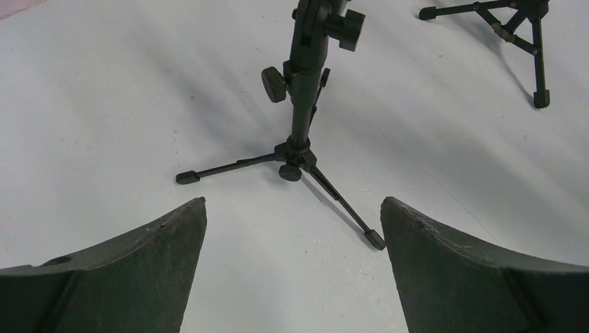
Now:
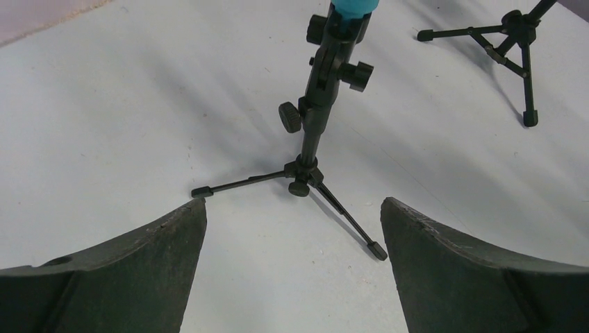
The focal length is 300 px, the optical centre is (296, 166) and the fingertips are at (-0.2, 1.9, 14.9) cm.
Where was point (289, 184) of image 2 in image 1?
[279, 167]
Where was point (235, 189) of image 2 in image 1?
[223, 173]
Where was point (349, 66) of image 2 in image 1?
[337, 17]
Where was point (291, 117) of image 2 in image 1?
[274, 83]
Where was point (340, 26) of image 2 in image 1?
out of view
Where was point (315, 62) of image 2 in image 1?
[298, 13]
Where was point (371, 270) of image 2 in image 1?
[369, 260]
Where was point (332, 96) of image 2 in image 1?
[319, 57]
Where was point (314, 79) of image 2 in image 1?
[298, 35]
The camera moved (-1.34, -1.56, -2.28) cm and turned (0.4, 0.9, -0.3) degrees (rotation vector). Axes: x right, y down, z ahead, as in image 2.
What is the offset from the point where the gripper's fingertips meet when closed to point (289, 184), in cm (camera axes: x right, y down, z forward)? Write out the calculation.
Same point in image 1: (279, 167)
Lens distortion: small
With the camera's turn undone = (279, 167) rotated by (-0.4, -0.9, 0.3) degrees = (274, 169)
Shift in x = 274 − 289 = -15 px
Pixels from centre = 274 − 296 = -22 px
Depth = (focal length × move right − pixels from centre × move ahead) / shift = (300 × (-1.34) − (-22) × (-2.28)) / (-15) = (-402 − 50.16) / (-15) = -452.16 / (-15) = 30.1 cm
Right of the camera = (x − centre x) × depth / focal length = (289 − 296) × 30.1 / 300 = -0.7 cm
Down from the camera = (y − centre y) × depth / focal length = (184 − 166) × 30.1 / 300 = 1.8 cm
From the fingertips = (right, down, depth) − fingertips = (-0.7, 1.8, 30.1) − (-0.2, 1.9, 14.9) = (-0.5, -0.1, 15.2) cm
Between the fingers? no
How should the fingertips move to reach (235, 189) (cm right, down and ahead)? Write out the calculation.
Same point in image 1: (223, 173)
Lens distortion: small
With the camera's turn undone = (223, 173) rotated by (-0.4, -0.9, 0.3) degrees = (218, 175)
Shift in x = 218 − 235 = -17 px
Pixels from centre = 218 − 296 = -78 px
Depth = (focal length × move right − pixels from centre × move ahead) / shift = (300 × (-1.34) − (-78) × (-2.28)) / (-17) = (-402 − 177.84) / (-17) = -579.84 / (-17) = 34.1 cm
Right of the camera = (x − centre x) × depth / focal length = (235 − 296) × 34.1 / 300 = -6.9 cm
Down from the camera = (y − centre y) × depth / focal length = (189 − 166) × 34.1 / 300 = 2.6 cm
From the fingertips = (right, down, depth) − fingertips = (-6.9, 2.6, 34.1) − (-0.2, 1.9, 14.9) = (-6.7, 0.7, 19.2) cm
Between the fingers? no
